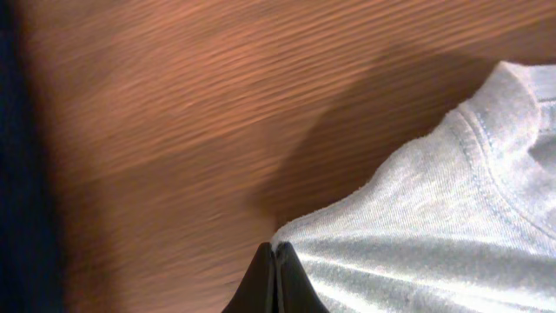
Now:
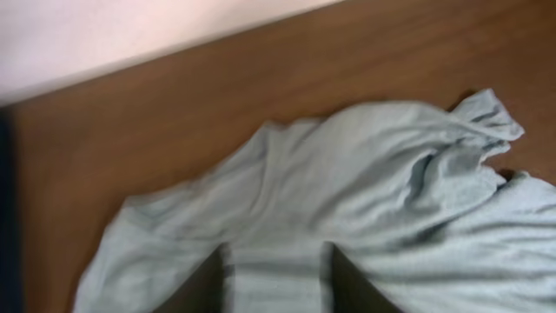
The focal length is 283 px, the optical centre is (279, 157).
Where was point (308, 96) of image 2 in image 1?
out of view
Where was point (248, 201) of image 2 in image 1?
out of view
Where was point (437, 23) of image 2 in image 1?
out of view
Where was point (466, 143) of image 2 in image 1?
out of view
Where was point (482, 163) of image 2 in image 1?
out of view
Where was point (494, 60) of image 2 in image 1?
out of view
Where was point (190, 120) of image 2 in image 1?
out of view
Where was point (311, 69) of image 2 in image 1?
out of view
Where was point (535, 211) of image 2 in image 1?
out of view
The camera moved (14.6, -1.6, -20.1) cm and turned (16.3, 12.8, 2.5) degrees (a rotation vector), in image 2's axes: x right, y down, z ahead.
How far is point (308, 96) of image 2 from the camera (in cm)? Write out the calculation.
In image 1: out of view, so can't triangulate
Depth by eye ≈ 35.7 cm
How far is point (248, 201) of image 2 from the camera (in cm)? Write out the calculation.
In image 1: out of view, so can't triangulate
Depth by eye ≈ 30.4 cm
